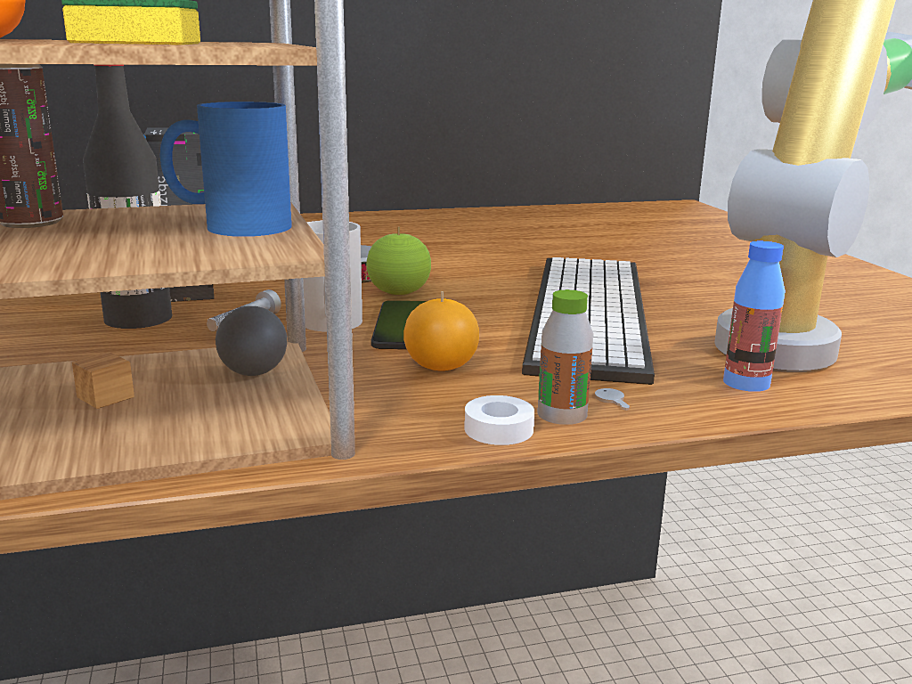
measured depth of the keyboard ... 998 mm
the ball breadth ... 65 mm
the bottle at column 565, row 360 width (real) ... 43 mm
the bottle at column 565, row 360 major axis length ... 119 mm
